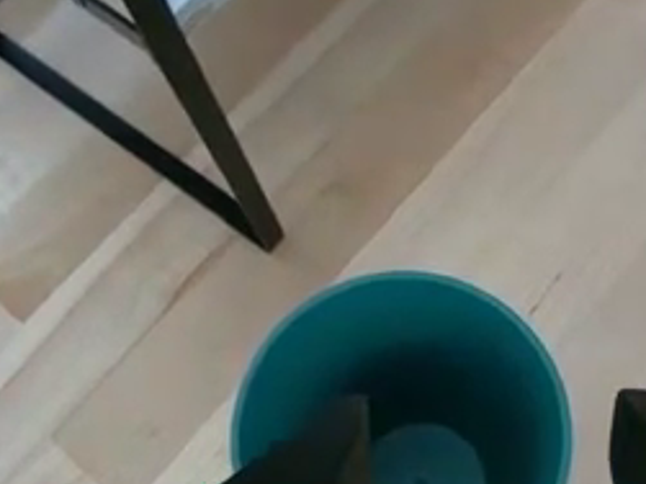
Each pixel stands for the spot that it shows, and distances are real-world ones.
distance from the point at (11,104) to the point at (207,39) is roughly 9.9 cm
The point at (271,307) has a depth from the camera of 35.7 cm.
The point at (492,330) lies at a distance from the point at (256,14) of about 25.0 cm.
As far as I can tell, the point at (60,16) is 43.6 cm from the camera.
